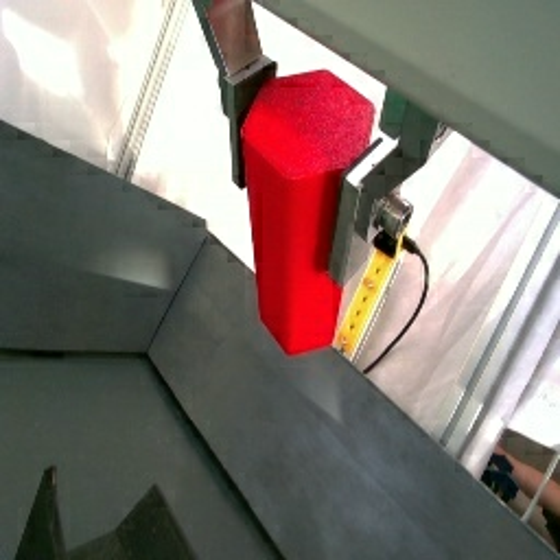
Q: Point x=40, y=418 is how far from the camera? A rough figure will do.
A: 338 millimetres.
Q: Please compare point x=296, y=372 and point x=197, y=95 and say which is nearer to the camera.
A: Point x=296, y=372.
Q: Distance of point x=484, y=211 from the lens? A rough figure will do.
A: 505 millimetres.
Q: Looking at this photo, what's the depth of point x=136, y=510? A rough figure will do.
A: 292 millimetres.
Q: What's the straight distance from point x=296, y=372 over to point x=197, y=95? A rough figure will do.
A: 654 millimetres.
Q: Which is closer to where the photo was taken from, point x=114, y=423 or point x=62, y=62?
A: Point x=114, y=423.
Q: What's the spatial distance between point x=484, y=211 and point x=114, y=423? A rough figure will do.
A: 547 millimetres.
